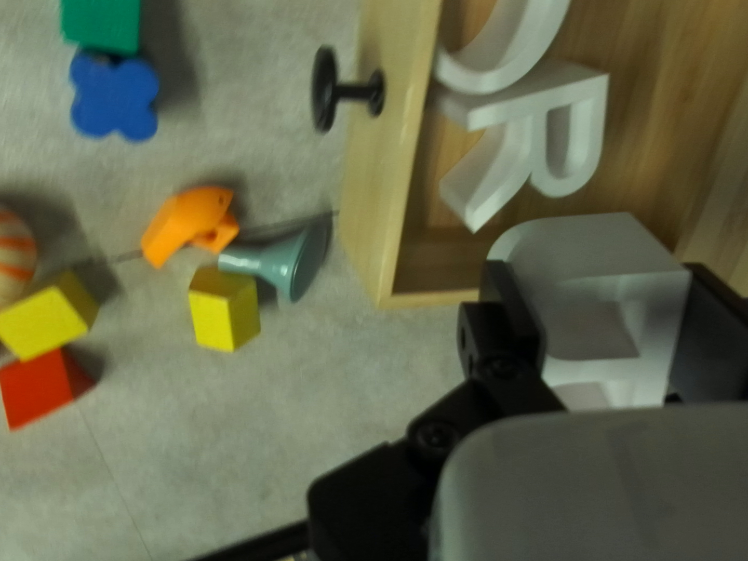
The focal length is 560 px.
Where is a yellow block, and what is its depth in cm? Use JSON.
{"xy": [223, 308], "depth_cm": 33.1}
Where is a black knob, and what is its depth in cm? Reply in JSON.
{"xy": [324, 90], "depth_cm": 20.0}
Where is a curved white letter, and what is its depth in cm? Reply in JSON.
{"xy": [502, 52], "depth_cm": 22.1}
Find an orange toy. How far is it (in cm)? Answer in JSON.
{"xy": [189, 224], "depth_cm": 30.9}
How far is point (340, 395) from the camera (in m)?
0.457
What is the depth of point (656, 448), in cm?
7.6
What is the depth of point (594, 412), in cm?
8.2
